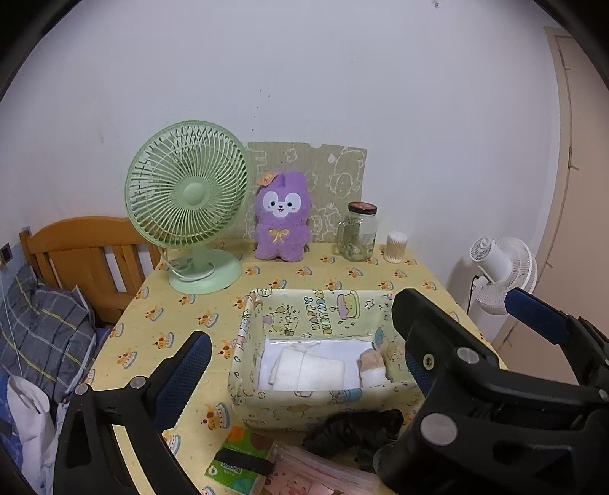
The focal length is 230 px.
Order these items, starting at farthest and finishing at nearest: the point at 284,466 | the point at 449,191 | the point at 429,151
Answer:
the point at 449,191 > the point at 429,151 > the point at 284,466

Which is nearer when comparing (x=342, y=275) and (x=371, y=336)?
(x=371, y=336)

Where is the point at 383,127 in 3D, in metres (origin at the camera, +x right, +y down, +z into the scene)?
(0.206, -0.374, 0.530)

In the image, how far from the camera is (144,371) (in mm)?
258

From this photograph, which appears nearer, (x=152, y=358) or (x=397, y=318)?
(x=397, y=318)

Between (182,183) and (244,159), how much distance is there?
0.372 ft

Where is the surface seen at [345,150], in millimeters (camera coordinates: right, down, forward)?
(101, -303, 557)

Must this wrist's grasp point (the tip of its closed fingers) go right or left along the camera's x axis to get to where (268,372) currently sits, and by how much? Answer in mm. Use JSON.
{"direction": "left", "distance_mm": 51}

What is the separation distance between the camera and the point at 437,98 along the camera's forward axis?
483 mm

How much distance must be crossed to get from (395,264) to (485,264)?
13.02 inches

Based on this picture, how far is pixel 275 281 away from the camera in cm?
48.8

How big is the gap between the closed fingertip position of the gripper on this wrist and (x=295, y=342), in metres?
0.213

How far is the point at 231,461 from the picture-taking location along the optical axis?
0.523ft

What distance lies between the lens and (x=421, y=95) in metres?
0.480

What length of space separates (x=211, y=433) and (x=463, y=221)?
903mm

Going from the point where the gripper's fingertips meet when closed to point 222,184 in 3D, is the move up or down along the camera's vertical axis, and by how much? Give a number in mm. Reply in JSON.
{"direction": "up", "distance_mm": 166}

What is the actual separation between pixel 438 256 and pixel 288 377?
72.4 cm

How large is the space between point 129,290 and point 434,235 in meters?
1.077

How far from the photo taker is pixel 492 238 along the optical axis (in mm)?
743

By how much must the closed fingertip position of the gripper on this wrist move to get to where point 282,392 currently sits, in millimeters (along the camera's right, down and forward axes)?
(-20, 69, 40)

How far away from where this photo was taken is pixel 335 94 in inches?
18.80

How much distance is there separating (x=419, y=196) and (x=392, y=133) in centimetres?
20.9

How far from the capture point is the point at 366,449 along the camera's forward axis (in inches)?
6.49

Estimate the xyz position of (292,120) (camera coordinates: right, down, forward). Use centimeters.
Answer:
(-3.7, -36.3, 50.5)

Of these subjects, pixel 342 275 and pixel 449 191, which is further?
pixel 449 191

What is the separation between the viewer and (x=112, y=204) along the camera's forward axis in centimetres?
52.3

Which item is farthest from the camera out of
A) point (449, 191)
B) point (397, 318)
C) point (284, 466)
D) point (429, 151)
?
point (449, 191)
